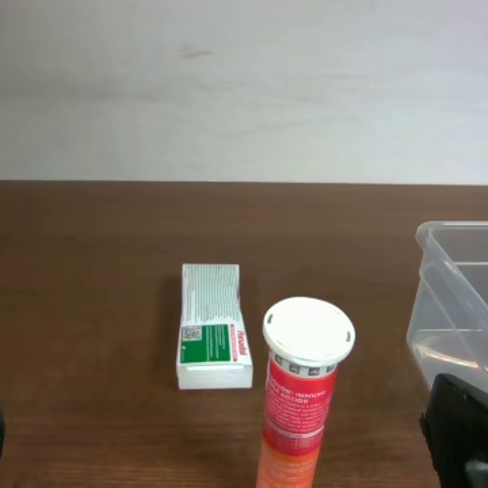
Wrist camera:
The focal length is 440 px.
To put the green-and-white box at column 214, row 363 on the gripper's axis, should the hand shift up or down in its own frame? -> Down
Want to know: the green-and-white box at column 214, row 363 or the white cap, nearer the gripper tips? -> The white cap
